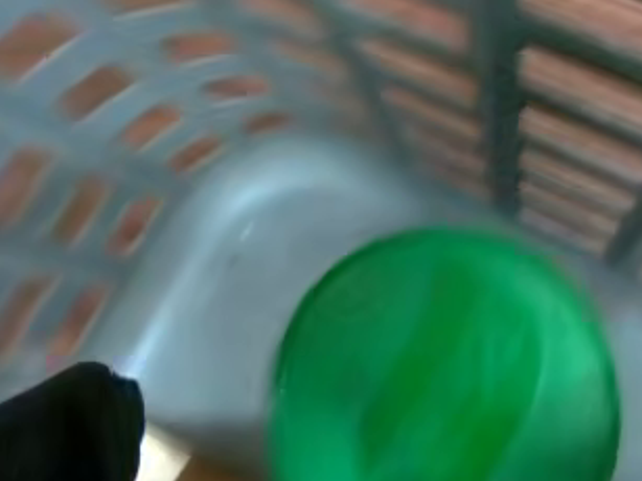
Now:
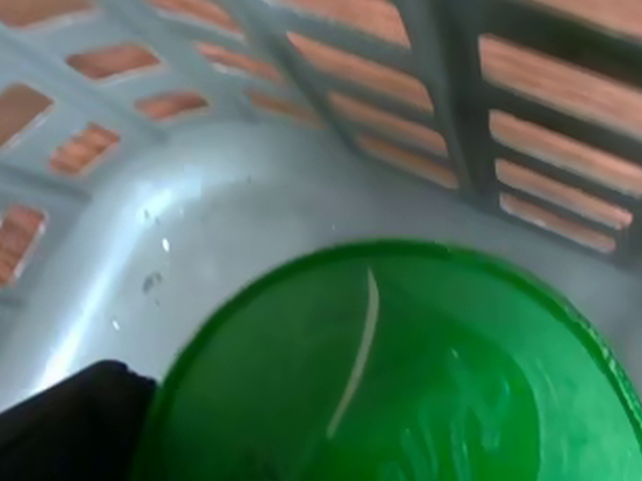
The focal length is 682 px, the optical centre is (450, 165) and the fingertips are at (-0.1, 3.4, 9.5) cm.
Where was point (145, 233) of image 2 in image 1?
[231, 221]
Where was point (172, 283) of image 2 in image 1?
[252, 262]
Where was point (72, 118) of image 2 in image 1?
[188, 124]
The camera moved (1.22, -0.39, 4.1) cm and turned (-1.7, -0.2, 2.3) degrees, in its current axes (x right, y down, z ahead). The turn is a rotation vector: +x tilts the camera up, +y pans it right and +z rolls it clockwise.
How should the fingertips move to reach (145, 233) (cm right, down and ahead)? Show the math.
Same point in image 1: (231, 221)
Lens distortion: small
Corrected for the turn = (231, 221) rotated by (1.7, 0.2, -2.3) degrees = (236, 209)
Parallax in x = 236 - 145 = 91 px
Pixels from centre = 236 - 450 = -214 px
Depth = (focal length · move right - pixels from centre · move ahead) / parallax = (682 · 1.22 - (-214) · 4.1) / 91 = (832.04 - (-877.4)) / 91 = 1709.44 / 91 = 18.8 cm
Right of the camera = (x - centre x) · depth / focal length = (145 - 450) · 18.8 / 682 = -8.4 cm
Down from the camera = (y - centre y) · depth / focal length = (233 - 165) · 18.8 / 682 = 1.9 cm
From the fingertips = (right, down, depth) - fingertips = (-8.4, 1.9, 18.8) - (-0.1, 3.4, 9.5) = (-8.3, -1.5, 9.3) cm
Between the fingers? no
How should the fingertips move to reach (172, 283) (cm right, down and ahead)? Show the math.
Same point in image 1: (252, 262)
Lens distortion: small
Corrected for the turn = (252, 262) rotated by (1.7, 0.2, -2.3) degrees = (259, 249)
Parallax in x = 259 - 172 = 87 px
Pixels from centre = 259 - 450 = -191 px
Depth = (focal length · move right - pixels from centre · move ahead) / parallax = (682 · 1.22 - (-191) · 4.1) / 87 = (832.04 - (-783.1)) / 87 = 1615.14 / 87 = 18.6 cm
Right of the camera = (x - centre x) · depth / focal length = (172 - 450) · 18.6 / 682 = -7.6 cm
Down from the camera = (y - centre y) · depth / focal length = (283 - 165) · 18.6 / 682 = 3.2 cm
From the fingertips = (right, down, depth) - fingertips = (-7.6, 3.2, 18.6) - (-0.1, 3.4, 9.5) = (-7.5, -0.2, 9.1) cm
Between the fingers? no
